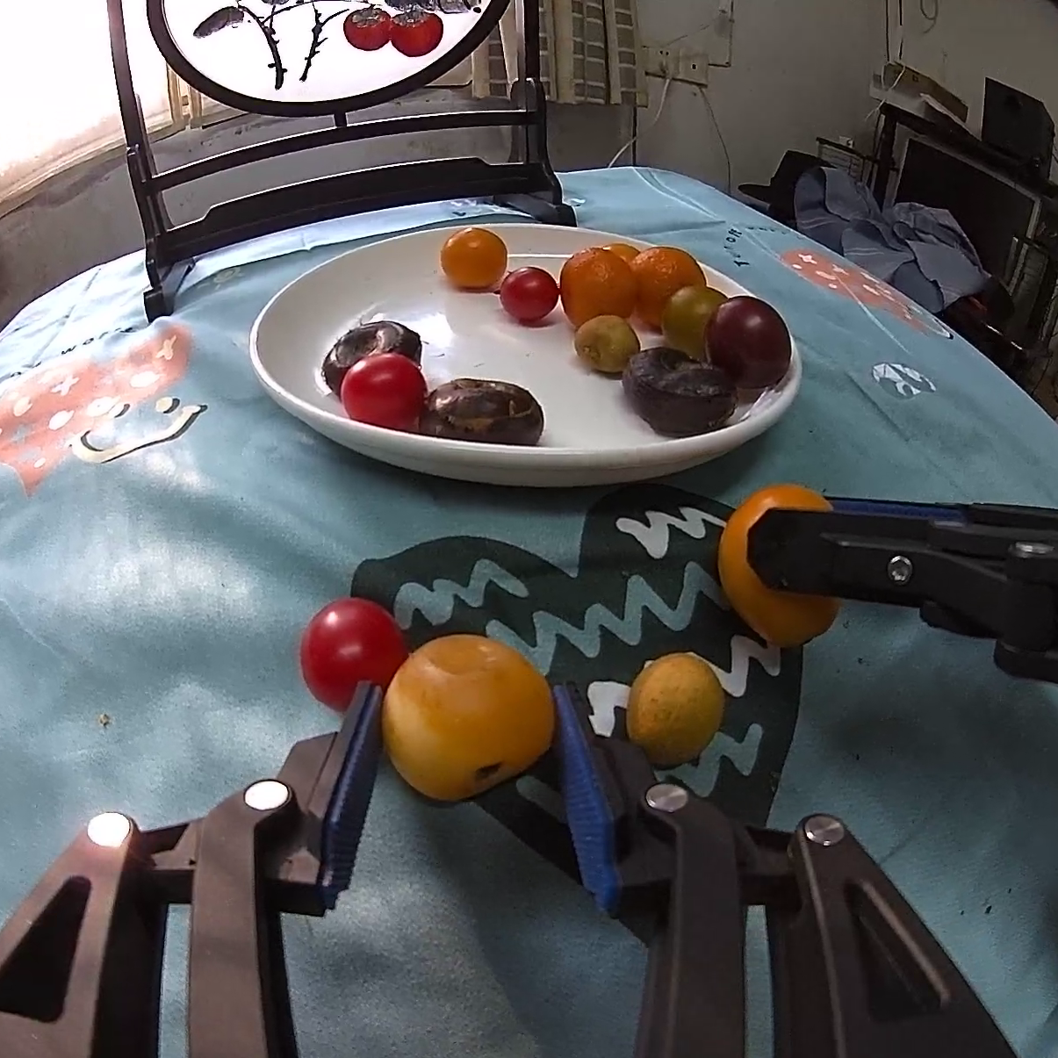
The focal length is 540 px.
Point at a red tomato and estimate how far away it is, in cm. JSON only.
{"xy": [351, 649], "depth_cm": 12.9}
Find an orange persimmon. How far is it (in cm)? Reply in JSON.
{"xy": [468, 715], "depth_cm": 10.6}
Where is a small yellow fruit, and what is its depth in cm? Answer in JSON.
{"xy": [674, 710], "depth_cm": 11.7}
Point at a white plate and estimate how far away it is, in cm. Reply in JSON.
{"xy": [465, 448], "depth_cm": 15.1}
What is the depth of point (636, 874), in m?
0.065
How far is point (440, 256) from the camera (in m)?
0.287
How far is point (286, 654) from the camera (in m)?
0.150
